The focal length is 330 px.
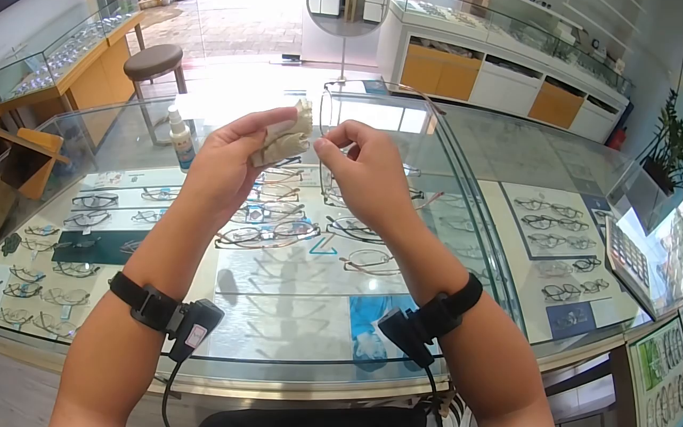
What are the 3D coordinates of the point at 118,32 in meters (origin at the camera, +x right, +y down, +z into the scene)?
(-1.374, -1.245, 1.528)

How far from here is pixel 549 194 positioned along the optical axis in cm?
87.8

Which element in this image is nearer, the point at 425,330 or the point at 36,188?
the point at 425,330

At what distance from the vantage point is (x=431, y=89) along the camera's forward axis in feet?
7.37

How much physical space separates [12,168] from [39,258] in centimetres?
25.8

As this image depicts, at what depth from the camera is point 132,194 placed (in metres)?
0.66

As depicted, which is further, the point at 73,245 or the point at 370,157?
the point at 73,245

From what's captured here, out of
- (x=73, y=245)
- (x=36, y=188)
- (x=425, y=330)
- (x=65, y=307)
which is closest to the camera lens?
(x=425, y=330)

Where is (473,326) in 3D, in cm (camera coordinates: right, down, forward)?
(12.8, 10.2, 27.8)

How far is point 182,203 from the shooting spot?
278 mm

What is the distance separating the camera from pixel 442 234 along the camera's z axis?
0.70 metres

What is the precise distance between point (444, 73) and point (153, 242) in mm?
2333

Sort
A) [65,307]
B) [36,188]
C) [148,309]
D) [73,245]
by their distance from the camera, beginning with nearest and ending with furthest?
[148,309] < [36,188] < [65,307] < [73,245]

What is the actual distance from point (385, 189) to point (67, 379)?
1.176 feet

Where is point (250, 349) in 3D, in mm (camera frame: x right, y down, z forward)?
(-150, 229, 503)

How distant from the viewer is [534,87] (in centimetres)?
212.6

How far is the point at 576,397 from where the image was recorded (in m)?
1.15

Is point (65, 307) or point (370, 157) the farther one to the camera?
point (65, 307)

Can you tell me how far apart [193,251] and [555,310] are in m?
0.77

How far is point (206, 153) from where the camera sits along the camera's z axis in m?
0.29

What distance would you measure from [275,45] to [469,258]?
3749 millimetres

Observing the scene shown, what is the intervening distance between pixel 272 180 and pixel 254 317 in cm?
25.0

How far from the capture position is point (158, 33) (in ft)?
11.91
